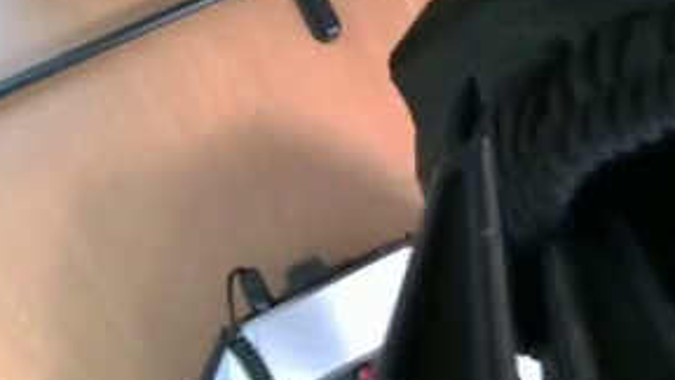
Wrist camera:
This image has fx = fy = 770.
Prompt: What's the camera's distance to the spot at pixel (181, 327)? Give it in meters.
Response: Estimated at 1.12 m.

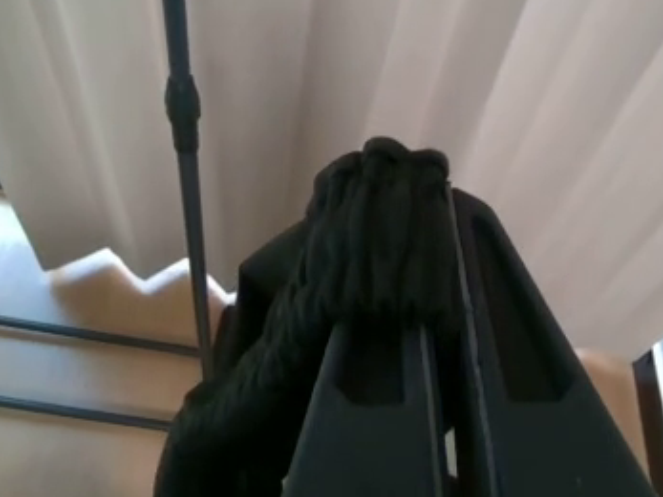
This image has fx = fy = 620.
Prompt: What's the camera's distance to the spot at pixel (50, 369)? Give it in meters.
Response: Estimated at 1.32 m.

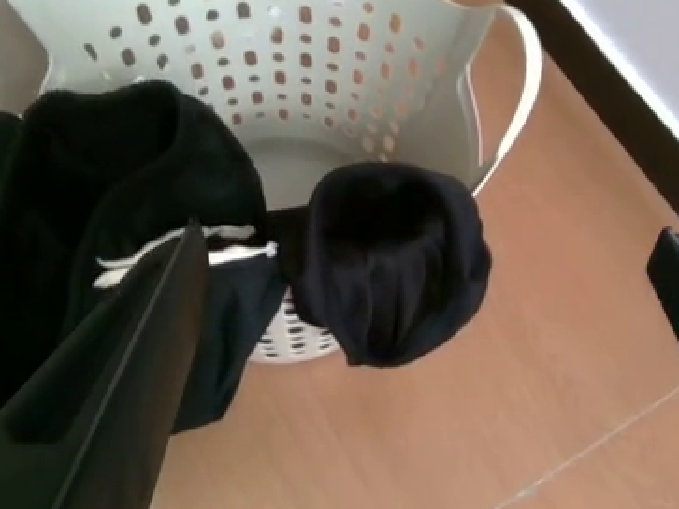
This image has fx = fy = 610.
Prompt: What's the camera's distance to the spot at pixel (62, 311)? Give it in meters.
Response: Estimated at 0.42 m.

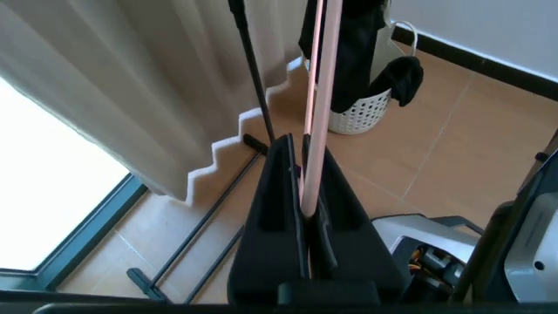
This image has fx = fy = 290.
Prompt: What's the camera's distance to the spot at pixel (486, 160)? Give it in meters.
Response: Estimated at 1.24 m.

